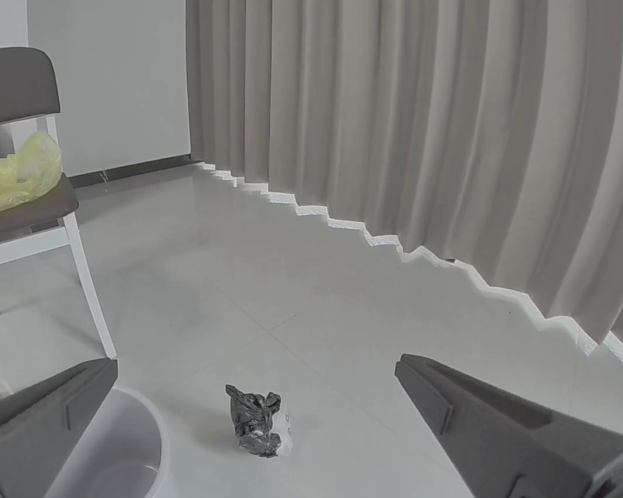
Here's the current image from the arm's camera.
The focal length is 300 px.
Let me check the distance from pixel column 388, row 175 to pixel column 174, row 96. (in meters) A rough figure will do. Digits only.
1.7

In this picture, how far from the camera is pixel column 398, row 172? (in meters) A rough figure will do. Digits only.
1.2

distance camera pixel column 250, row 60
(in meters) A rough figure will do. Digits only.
1.5

